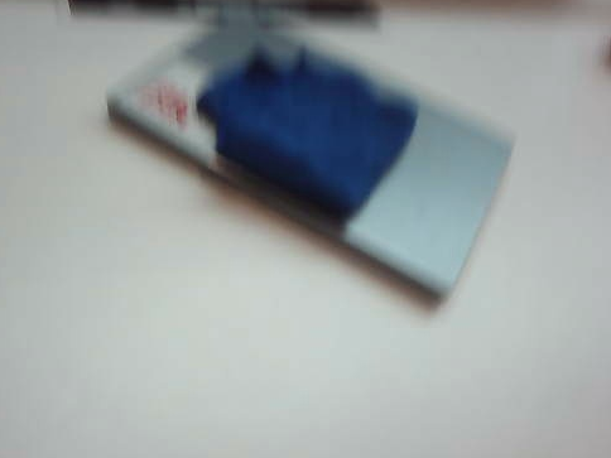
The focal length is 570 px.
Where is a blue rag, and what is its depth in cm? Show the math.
Position in the image: (308, 125)
Opposite edges: (217, 75), (389, 167)
Apparent size = √((389 - 217)² + (167 - 75)²) = 195 px
Actual size ≈ 16.9 cm
Depth = focal length · actual size / apparent size = 570 · 16.9 / 195 = 49.4 cm
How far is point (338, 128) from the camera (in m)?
0.495
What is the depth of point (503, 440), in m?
0.374
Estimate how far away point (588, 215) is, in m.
0.543
